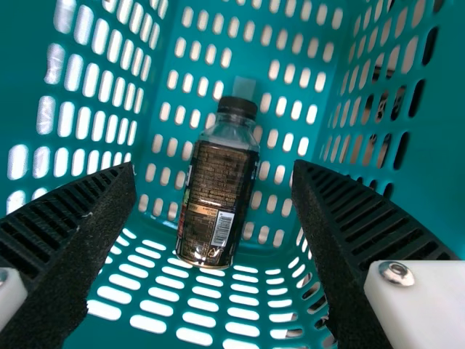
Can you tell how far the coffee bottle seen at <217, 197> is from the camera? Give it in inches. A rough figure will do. 10 inches.
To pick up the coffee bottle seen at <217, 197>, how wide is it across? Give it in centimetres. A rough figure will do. 6 centimetres.
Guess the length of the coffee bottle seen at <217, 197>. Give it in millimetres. 159 millimetres.
